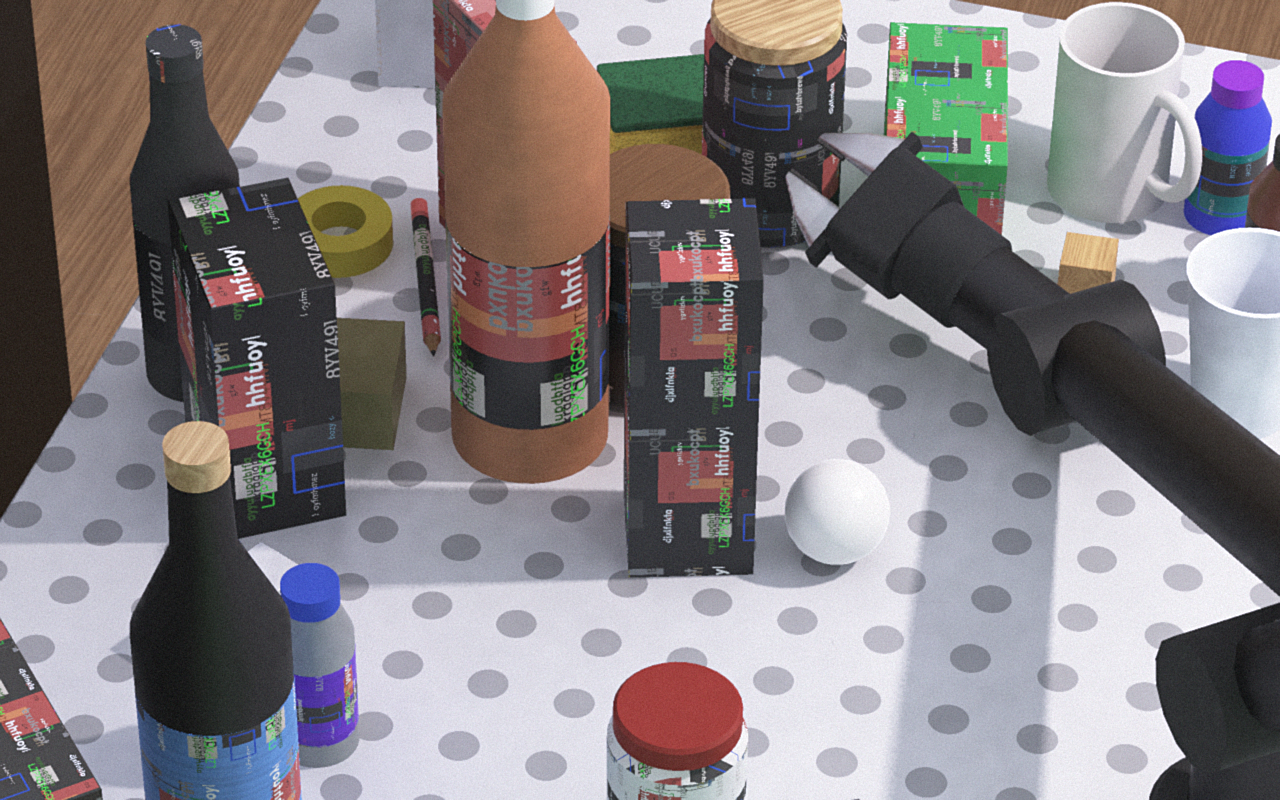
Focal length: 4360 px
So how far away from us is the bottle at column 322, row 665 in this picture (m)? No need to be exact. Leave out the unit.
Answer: 2.2
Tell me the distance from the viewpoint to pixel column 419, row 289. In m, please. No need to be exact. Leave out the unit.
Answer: 2.5
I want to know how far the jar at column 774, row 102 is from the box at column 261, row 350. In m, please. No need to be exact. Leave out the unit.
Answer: 0.4
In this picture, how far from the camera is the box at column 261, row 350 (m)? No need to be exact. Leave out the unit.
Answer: 2.3
